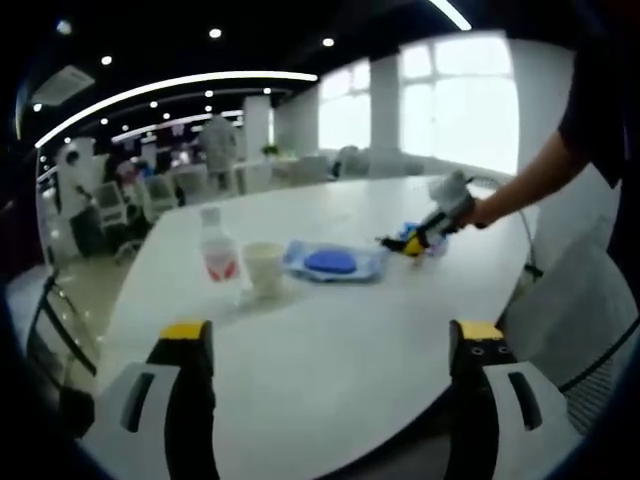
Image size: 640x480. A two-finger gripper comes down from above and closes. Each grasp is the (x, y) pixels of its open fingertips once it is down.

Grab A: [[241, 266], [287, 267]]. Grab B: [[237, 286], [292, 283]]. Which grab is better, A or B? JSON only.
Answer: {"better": "A", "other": "misses"}

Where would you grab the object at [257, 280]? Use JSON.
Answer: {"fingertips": [[240, 269], [289, 261]]}

